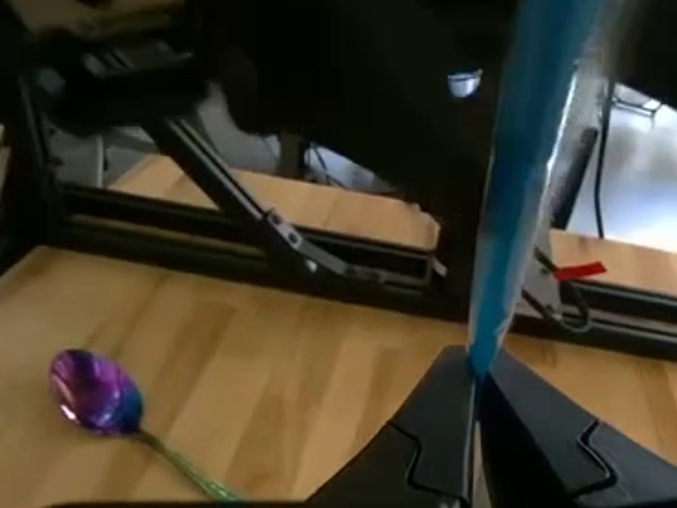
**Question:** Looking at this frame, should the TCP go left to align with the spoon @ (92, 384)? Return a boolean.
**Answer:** True

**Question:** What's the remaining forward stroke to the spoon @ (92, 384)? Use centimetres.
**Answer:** 22.0 centimetres

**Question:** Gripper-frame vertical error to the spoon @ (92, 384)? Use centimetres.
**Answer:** Down 13.5 centimetres

